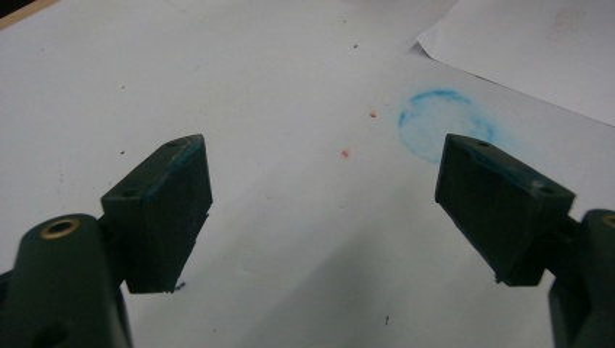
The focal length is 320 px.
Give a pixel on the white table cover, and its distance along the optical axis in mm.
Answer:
(276,87), 198 mm

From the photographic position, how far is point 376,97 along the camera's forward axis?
7.06 inches

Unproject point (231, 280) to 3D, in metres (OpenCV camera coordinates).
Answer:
(-0.033, 0.046, 0.137)

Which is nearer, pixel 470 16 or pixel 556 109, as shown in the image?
pixel 556 109

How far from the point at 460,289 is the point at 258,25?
0.22m

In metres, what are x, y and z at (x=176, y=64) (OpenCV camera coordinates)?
(-0.097, -0.081, 0.230)

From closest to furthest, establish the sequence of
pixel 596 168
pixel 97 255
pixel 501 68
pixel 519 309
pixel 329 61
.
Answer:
pixel 97 255 → pixel 519 309 → pixel 596 168 → pixel 501 68 → pixel 329 61

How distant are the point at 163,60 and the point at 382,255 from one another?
212 millimetres

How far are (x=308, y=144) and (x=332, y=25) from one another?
0.348 ft

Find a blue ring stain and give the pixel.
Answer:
(443, 134)

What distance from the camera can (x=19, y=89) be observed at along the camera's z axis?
24.7 cm

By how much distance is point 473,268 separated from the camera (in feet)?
0.40

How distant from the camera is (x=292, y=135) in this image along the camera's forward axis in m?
0.17

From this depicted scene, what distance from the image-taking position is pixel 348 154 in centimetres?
16.2

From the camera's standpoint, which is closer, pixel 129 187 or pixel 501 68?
pixel 129 187

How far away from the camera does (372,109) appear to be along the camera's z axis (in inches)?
6.89

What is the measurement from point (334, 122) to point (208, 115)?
0.261 ft

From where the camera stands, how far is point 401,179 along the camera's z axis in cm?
14.9

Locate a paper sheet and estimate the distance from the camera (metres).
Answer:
(537,44), 0.181 metres

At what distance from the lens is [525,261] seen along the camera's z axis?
0.07 metres
